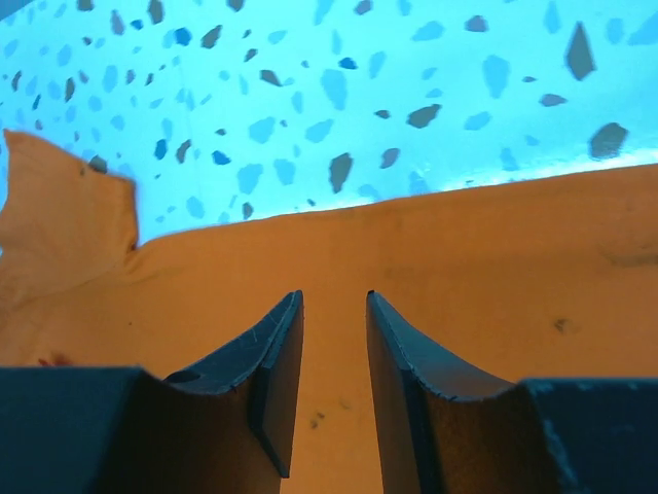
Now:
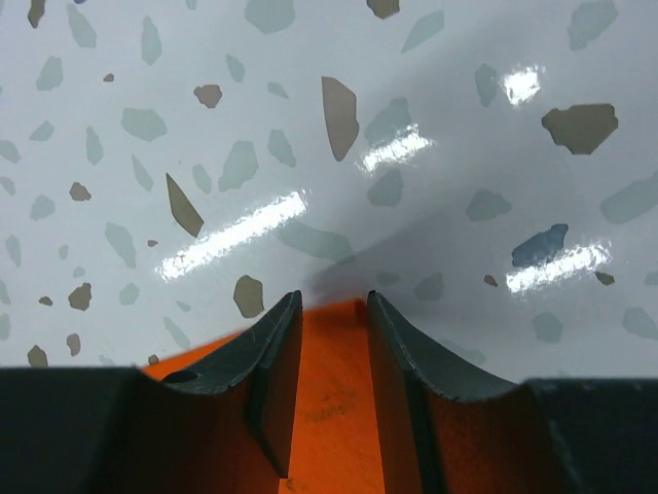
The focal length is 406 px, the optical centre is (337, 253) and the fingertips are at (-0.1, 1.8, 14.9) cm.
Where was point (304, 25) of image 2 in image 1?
out of view
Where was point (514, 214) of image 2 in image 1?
out of view
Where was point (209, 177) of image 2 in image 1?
[622, 31]
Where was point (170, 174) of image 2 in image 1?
[582, 22]
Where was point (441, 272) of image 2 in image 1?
out of view
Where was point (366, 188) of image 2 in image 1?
out of view
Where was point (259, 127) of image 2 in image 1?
out of view
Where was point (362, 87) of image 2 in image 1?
out of view
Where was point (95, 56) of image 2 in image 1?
out of view
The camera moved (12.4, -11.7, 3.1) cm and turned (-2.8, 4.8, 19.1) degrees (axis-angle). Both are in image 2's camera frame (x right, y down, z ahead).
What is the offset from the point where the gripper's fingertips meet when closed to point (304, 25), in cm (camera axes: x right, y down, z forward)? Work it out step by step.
Same point in image 1: out of view, so can't triangulate
Depth ≈ 13.2 cm
Right of the camera = (x - centre x) × depth / focal length = (304 - 337) × 13.2 / 406 = -1.1 cm
Down from the camera = (y - centre y) × depth / focal length = (25 - 253) × 13.2 / 406 = -7.4 cm
Offset = (right, down, depth) - fingertips = (-1.1, -7.4, 13.2) - (-0.1, 1.8, 14.9) = (-1.0, -9.2, -1.7) cm
Would the fingertips close on that exact spot? no
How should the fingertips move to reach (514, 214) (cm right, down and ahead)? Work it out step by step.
Same point in image 1: out of view, so can't triangulate
Depth ≈ 13.1 cm
Right of the camera = (x - centre x) × depth / focal length = (514 - 337) × 13.1 / 406 = 5.7 cm
Down from the camera = (y - centre y) × depth / focal length = (214 - 253) × 13.1 / 406 = -1.3 cm
Offset = (right, down, depth) - fingertips = (5.7, -1.3, 13.1) - (-0.1, 1.8, 14.9) = (5.8, -3.1, -1.8) cm
Would the fingertips close on that exact spot? no
